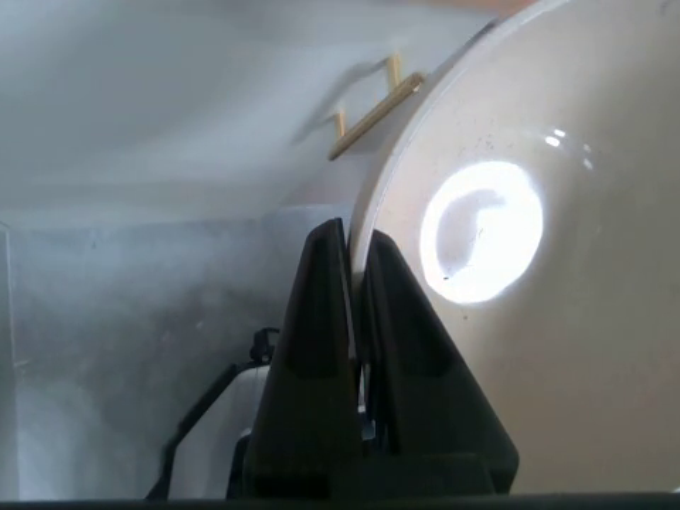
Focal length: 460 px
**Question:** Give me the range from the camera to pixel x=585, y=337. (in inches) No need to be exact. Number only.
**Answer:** 7

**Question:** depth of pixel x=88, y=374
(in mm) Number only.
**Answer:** 787

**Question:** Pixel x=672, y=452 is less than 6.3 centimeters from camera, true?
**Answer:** Nope

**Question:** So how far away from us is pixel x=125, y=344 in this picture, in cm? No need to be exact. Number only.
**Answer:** 81

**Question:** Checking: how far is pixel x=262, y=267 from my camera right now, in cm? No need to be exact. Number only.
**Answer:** 91

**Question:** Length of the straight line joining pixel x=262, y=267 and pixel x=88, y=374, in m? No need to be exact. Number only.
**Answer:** 0.37

